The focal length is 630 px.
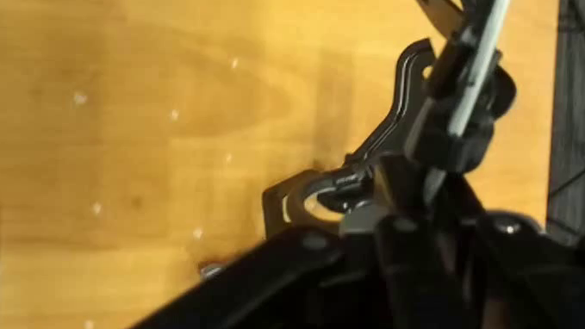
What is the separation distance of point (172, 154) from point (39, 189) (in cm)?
9.0

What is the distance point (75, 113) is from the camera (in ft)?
1.371

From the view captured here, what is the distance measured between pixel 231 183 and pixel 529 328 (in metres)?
0.381

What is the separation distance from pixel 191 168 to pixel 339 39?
16.4cm

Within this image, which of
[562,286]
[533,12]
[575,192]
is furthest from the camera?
[575,192]

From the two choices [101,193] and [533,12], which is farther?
[533,12]

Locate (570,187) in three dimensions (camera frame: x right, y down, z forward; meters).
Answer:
(0.840, 0.068, 1.887)

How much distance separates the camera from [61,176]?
41.5cm

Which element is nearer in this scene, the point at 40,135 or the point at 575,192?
the point at 40,135

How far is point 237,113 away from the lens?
1.552 feet

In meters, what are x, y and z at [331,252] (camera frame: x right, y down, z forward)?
(0.007, 0.017, 0.120)

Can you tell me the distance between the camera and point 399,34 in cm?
54.3

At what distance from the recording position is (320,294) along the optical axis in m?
0.118

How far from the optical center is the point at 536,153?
63.0 centimetres

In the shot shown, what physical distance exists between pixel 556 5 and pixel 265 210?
1.248 feet

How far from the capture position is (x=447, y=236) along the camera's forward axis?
5.75 inches

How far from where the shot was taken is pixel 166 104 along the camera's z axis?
44.7 centimetres

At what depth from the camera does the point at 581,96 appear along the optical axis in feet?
6.212

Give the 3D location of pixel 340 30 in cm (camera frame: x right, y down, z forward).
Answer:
(4.0, -11.0, 51.4)

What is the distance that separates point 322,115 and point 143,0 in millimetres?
164

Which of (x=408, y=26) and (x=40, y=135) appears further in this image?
(x=408, y=26)

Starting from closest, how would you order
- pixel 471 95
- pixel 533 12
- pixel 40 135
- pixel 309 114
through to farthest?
pixel 471 95 < pixel 40 135 < pixel 309 114 < pixel 533 12

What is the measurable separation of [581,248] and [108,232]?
360mm
